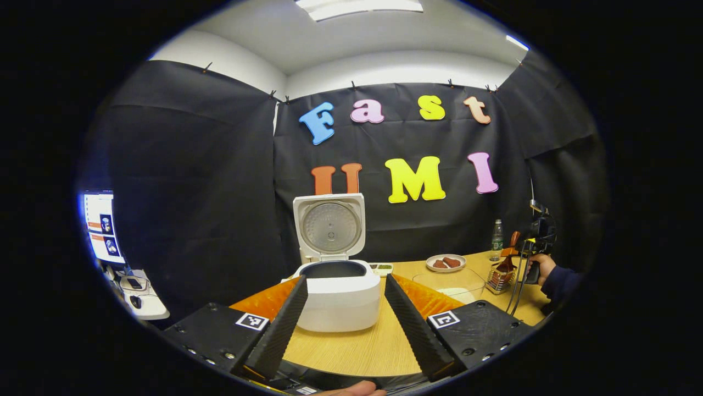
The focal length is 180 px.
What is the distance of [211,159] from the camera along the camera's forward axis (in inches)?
27.67

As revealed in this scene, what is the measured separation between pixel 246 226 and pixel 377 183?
0.84 meters

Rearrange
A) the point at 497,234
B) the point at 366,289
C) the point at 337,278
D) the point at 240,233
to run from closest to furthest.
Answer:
1. the point at 366,289
2. the point at 337,278
3. the point at 497,234
4. the point at 240,233

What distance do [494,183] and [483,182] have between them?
99 millimetres

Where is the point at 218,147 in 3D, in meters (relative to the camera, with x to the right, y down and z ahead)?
(-0.736, -0.329, 0.737)

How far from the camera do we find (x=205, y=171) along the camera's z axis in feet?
2.21

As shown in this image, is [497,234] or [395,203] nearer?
[497,234]

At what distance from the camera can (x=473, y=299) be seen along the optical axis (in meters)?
0.36

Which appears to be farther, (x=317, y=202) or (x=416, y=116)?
(x=416, y=116)

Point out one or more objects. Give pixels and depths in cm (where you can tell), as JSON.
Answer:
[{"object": "white rice cooker", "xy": [338, 297], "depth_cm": 30.3}, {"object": "glass bowl", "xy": [458, 286]}, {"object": "wire chopstick holder", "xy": [498, 278]}, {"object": "monitor", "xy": [101, 228]}]

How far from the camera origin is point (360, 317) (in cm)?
31.2

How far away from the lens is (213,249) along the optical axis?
67.4cm

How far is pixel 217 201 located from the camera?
74.0 centimetres

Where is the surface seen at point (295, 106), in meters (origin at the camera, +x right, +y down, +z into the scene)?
(-0.436, -0.847, 1.187)

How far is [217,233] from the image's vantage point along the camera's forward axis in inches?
28.07

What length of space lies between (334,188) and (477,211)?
3.091 feet

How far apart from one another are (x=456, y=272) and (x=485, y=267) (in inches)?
6.30

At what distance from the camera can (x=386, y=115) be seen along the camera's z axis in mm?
1077
